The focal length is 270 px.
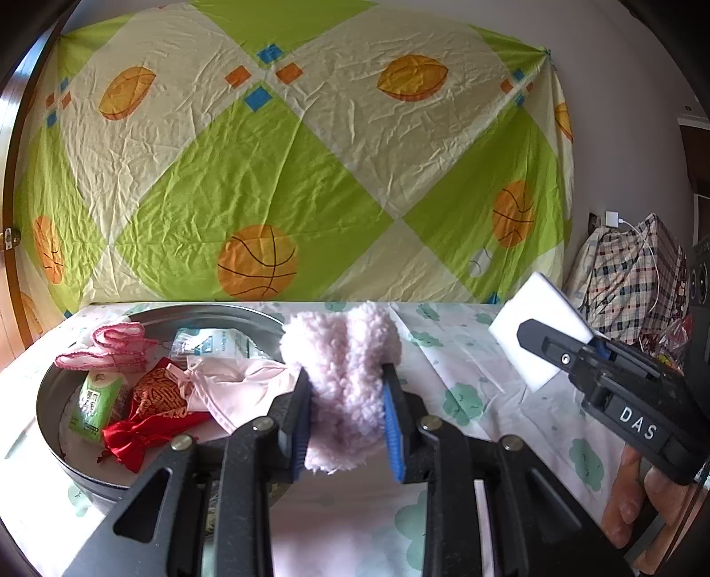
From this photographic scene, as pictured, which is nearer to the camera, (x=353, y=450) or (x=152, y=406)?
(x=353, y=450)

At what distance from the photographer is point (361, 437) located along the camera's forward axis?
10.2 centimetres

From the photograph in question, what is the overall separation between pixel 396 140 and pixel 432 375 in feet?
1.273

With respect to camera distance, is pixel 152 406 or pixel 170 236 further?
pixel 170 236

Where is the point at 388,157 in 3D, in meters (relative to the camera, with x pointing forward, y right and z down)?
(0.421, 0.072, -0.255)

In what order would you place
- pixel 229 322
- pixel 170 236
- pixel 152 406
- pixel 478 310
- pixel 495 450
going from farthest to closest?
pixel 478 310, pixel 170 236, pixel 229 322, pixel 152 406, pixel 495 450

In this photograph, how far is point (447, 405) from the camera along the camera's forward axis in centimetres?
25.8

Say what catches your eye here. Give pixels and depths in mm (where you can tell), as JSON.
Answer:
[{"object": "small green packet", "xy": [96, 402]}, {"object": "checked cloth bag", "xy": [630, 275]}, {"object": "round metal tin", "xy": [49, 400]}, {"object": "pink fleece", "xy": [342, 364], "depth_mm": 108}]

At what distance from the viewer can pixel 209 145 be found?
0.355m

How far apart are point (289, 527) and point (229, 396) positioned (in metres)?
0.108

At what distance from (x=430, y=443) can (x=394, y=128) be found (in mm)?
485

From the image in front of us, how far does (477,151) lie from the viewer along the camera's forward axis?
1.438 ft

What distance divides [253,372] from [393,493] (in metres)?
0.151

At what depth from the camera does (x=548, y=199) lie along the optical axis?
49.5cm

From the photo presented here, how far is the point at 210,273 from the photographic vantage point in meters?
0.445

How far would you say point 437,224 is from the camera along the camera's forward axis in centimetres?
50.2

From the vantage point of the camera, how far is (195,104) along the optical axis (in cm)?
31.8

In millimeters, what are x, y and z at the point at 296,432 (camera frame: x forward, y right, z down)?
(77, -16, 40)
